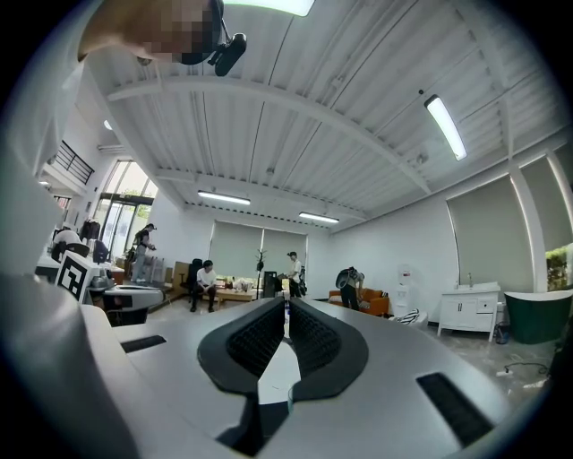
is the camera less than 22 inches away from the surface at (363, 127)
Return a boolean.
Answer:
false
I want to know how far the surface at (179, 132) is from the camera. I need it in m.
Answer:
roughly 1.427 meters
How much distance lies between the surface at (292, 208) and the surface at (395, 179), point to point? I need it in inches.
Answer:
roughly 105.5 inches
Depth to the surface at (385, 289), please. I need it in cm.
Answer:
roughly 283.4 centimeters
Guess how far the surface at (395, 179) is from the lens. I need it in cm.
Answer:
roughly 214.9 centimeters
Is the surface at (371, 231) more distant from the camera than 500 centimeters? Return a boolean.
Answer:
false
